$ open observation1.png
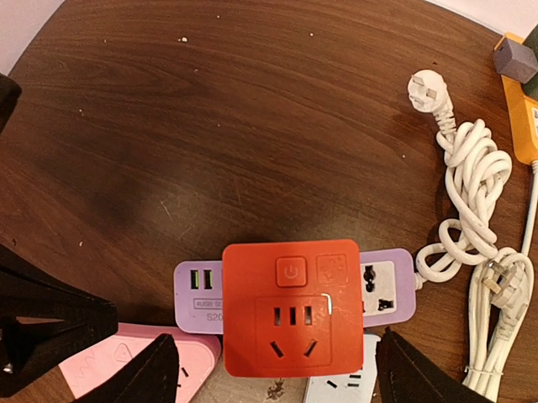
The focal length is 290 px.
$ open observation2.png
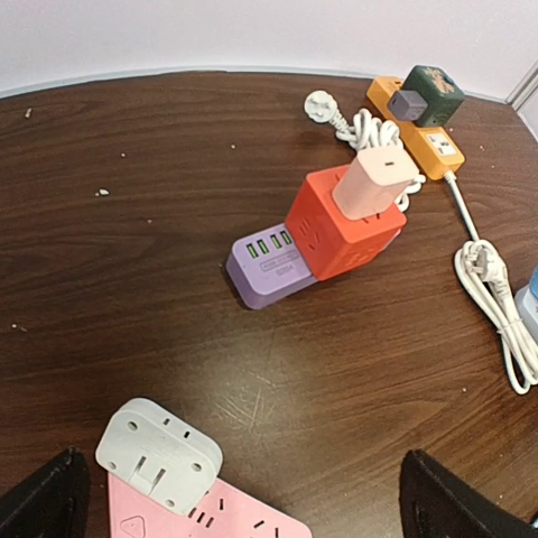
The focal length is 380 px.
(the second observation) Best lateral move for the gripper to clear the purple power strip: left.
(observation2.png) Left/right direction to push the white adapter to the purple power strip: right.
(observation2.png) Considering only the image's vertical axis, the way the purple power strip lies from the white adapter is up.
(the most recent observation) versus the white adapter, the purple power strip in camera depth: farther
